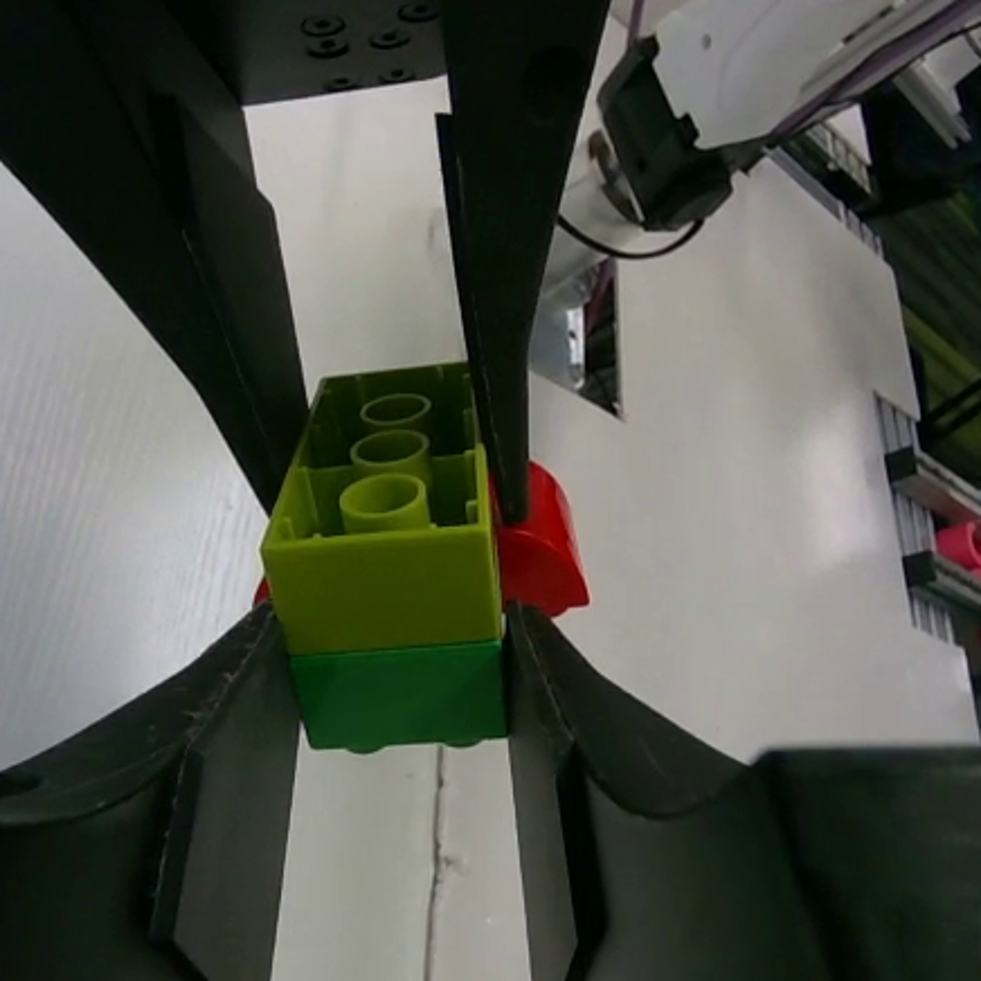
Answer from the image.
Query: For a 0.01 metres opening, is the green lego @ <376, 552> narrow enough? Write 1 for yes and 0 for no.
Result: 0
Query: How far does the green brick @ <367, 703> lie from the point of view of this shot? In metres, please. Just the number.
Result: 0.135
